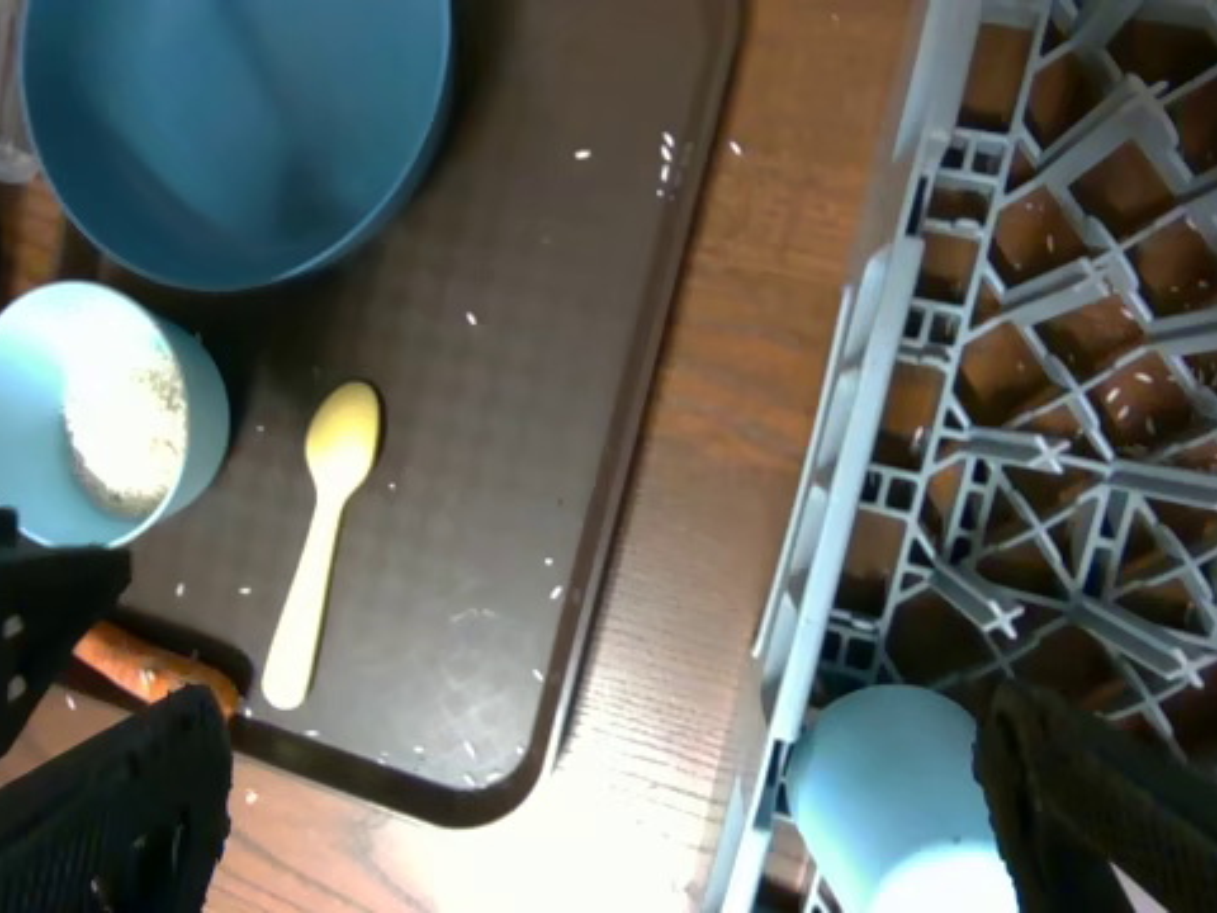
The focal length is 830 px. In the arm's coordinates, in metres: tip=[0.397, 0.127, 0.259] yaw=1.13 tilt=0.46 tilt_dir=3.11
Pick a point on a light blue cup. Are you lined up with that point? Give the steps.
Light blue cup: pixel (74, 325)
Where the gripper would land: (711, 529)
Offset right in the picture ≈ -0.291 m
Offset up in the picture ≈ 0.090 m
Picture right, in the arm's axes = (cos(yaw), sin(yaw)) = (cos(1.13), sin(1.13)) = (0.427, 0.904)
Picture up, in the arm's axes = (-sin(yaw), cos(yaw)) = (-0.904, 0.427)
Move = offset right · picture right + offset up · picture up = -0.291 · (0.427, 0.904) + 0.090 · (-0.904, 0.427) = (-0.206, -0.225) m
Target = tip + move = (0.397, 0.127) + (-0.206, -0.225) = (0.191, -0.098) m
Length of the move = √((-0.206)² + (-0.225)²) = 0.305 m
Lined up (within 0.02 m)? 0.305 ≥ 0.02, so no
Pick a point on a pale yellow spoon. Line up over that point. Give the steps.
Pale yellow spoon: pixel (346, 429)
Where the gripper would land: (711, 529)
Offset right in the picture ≈ -0.166 m
Offset up in the picture ≈ 0.042 m
Picture right, in the arm's axes = (cos(yaw), sin(yaw)) = (cos(1.13), sin(1.13)) = (0.427, 0.904)
Picture up, in the arm's axes = (-sin(yaw), cos(yaw)) = (-0.904, 0.427)
Move = offset right · picture right + offset up · picture up = -0.166 · (0.427, 0.904) + 0.042 · (-0.904, 0.427) = (-0.109, -0.132) m
Target = tip + move = (0.397, 0.127) + (-0.109, -0.132) = (0.288, -0.005) m
Length of the move = √((-0.109)² + (-0.132)²) = 0.171 m
Lined up before moving (within 0.02 m)? 0.171 ≥ 0.02, so no
